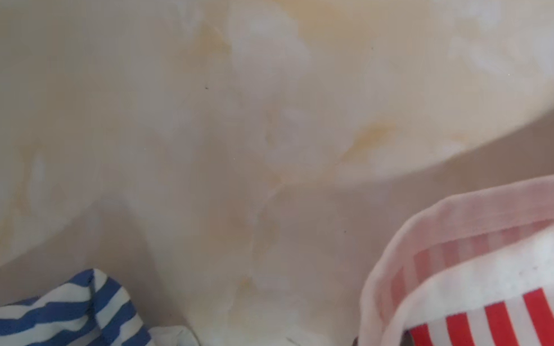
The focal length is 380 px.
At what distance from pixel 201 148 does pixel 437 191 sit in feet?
0.26

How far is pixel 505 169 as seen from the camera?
0.10 meters

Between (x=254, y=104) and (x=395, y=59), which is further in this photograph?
(x=254, y=104)

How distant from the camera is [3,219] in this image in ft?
0.57

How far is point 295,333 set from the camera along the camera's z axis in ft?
0.43

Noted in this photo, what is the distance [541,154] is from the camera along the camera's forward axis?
0.09 meters

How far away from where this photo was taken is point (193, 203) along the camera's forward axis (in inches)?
5.49

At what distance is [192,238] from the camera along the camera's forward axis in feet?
0.47

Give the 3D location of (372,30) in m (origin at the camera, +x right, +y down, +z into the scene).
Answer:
(0.028, -0.039, 0.105)

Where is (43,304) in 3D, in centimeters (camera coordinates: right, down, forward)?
(-6.7, 3.6, 13.9)

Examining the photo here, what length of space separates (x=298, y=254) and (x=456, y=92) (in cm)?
6.9

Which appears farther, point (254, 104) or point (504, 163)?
point (254, 104)

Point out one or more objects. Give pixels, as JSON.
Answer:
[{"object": "strap", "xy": [415, 288]}]

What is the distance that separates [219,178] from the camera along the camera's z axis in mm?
134

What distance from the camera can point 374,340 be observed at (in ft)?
0.28

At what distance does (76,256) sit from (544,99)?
0.17 metres

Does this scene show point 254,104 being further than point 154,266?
No
